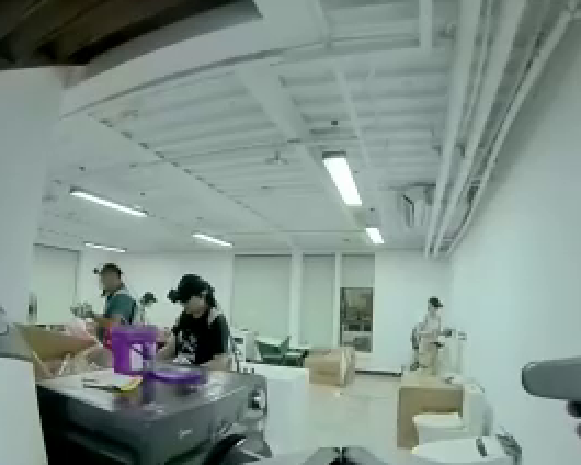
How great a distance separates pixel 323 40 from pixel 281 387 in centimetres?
321.0

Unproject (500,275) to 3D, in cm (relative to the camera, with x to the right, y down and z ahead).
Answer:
(170.7, 30.4, 235.7)

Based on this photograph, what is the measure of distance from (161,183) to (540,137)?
13.283ft

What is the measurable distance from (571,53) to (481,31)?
42.7 cm

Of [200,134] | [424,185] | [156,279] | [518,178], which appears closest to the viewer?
[518,178]

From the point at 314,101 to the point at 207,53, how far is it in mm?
1005

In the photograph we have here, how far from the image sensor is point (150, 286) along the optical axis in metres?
5.669

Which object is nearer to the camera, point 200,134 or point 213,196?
point 200,134

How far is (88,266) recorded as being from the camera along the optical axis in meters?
5.885

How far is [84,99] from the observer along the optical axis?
206.6cm

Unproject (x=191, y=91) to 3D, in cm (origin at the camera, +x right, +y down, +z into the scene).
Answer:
(-73.9, -106.0, 244.3)

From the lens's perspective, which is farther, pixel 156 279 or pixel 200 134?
pixel 156 279

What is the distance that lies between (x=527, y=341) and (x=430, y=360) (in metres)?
2.363

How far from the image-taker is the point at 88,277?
5820 millimetres

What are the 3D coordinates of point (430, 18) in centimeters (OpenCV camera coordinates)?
(54.7, -91.3, 122.4)

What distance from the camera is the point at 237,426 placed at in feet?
2.937

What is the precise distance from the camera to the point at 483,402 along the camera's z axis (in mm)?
2265

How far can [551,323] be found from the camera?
1.338 meters

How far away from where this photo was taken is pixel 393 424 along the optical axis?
3.229 metres

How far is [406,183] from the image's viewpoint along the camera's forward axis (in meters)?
3.831

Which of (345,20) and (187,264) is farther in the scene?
(187,264)

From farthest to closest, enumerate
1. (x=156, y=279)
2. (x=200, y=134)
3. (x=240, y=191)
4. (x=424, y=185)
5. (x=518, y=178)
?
(x=156, y=279) → (x=240, y=191) → (x=424, y=185) → (x=200, y=134) → (x=518, y=178)

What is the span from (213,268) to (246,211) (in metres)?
1.221
